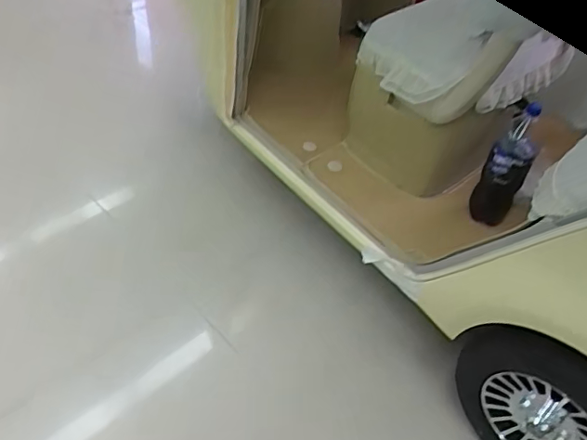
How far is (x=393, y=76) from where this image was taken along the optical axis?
138.3 centimetres

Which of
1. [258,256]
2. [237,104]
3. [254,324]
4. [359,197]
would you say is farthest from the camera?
[254,324]

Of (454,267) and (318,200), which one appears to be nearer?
(454,267)

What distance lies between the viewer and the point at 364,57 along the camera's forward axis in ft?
4.83

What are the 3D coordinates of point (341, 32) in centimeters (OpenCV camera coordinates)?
(20.5, -80.1, 227.9)

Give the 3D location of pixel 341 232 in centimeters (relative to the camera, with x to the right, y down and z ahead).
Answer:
(13.3, 3.5, 148.0)

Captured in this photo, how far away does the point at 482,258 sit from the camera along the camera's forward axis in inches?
44.67

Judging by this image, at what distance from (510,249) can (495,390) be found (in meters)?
0.35

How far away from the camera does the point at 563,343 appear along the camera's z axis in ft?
3.44

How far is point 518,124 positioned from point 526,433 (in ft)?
2.37

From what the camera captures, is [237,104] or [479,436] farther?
[237,104]

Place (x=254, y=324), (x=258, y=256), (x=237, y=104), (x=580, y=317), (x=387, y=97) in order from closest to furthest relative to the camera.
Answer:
1. (x=580, y=317)
2. (x=387, y=97)
3. (x=237, y=104)
4. (x=258, y=256)
5. (x=254, y=324)

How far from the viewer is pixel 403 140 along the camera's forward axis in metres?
1.43

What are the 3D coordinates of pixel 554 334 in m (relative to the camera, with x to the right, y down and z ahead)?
(0.517, 0.228, 1.058)

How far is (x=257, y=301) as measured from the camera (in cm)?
218.4

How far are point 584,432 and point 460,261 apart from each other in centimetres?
42.0

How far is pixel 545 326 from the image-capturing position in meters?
1.06

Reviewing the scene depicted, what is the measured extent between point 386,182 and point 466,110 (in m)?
0.30

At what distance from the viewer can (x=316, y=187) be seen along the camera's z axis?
1489 mm

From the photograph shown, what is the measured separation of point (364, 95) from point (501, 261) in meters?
0.61

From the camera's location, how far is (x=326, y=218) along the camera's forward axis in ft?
4.93

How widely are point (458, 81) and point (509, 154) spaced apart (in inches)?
9.22
